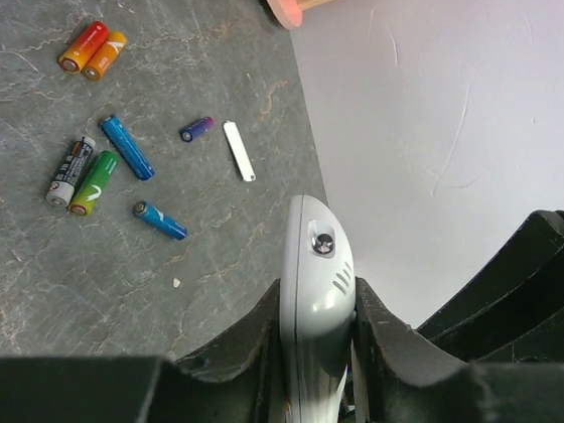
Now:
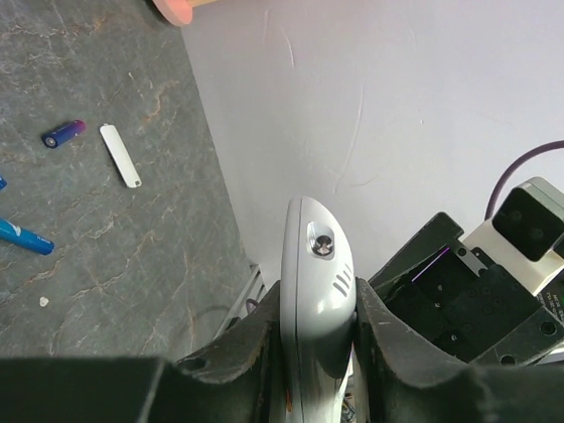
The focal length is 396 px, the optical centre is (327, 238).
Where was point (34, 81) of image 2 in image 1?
[176, 81]
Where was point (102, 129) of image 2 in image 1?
[225, 125]
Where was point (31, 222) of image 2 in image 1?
[170, 209]
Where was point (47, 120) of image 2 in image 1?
[184, 116]
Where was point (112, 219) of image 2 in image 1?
[230, 210]
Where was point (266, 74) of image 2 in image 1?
[369, 73]
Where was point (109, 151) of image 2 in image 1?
[230, 146]
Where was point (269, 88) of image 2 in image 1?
[371, 87]
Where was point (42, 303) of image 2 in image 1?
[175, 284]
